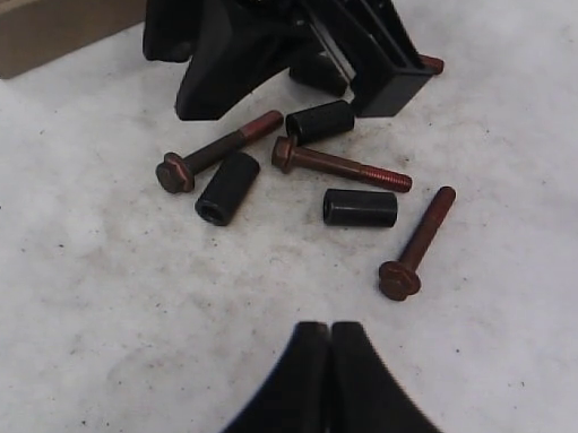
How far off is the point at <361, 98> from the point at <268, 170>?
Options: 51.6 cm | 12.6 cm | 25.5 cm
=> 12.6 cm
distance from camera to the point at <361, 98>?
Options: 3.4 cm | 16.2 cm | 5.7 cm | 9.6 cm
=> 16.2 cm
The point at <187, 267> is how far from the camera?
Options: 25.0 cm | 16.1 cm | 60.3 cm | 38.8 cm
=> 25.0 cm
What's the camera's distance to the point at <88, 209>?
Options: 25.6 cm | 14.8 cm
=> 25.6 cm
